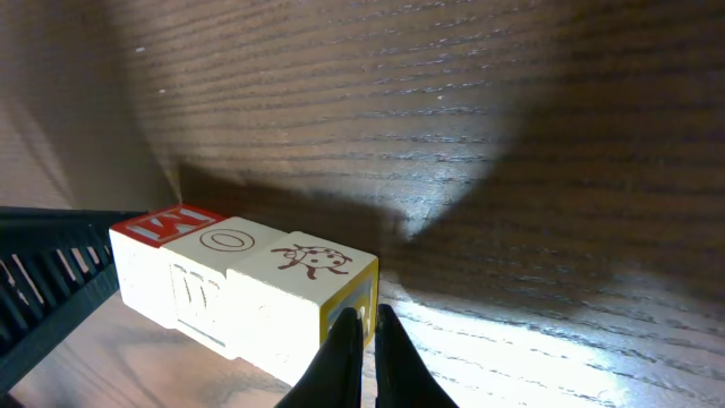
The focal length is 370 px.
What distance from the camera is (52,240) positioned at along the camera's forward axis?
0.125m

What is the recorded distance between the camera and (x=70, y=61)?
16.1cm

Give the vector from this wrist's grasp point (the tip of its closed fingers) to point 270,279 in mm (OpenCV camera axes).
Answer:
(-23, -15, 2)

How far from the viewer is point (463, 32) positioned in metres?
0.078

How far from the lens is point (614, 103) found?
0.225ft

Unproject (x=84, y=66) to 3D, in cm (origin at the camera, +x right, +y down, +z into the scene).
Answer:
(-11.9, -5.9, 15.7)

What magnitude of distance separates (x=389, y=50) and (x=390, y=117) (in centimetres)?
1.6

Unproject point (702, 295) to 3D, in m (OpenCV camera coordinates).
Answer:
(0.066, 0.018, 0.070)

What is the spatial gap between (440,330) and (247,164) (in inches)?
3.13

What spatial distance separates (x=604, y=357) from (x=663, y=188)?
40mm

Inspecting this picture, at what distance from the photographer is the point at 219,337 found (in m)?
0.112

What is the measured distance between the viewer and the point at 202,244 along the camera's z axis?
0.118 m

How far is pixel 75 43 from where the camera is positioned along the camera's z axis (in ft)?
0.511

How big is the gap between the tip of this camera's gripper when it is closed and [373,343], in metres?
0.027

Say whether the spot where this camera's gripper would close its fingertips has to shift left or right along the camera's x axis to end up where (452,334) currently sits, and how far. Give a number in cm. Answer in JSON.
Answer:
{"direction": "right", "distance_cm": 2.6}

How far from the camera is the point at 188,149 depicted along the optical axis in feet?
0.447

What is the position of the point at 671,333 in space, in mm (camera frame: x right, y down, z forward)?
(63, 27, 74)

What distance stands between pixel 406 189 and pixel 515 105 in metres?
0.033

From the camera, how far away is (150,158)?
0.495 feet

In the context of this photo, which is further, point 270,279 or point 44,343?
point 44,343

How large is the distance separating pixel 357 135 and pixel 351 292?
4.2cm

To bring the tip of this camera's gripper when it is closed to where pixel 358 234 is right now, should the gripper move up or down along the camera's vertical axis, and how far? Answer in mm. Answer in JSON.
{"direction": "up", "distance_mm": 26}

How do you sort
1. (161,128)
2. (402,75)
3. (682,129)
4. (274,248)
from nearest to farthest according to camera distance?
(682,129)
(402,75)
(274,248)
(161,128)

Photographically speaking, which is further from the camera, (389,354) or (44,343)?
(44,343)

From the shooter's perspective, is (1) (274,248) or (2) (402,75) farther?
(1) (274,248)

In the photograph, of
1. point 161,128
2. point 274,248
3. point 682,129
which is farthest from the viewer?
point 161,128
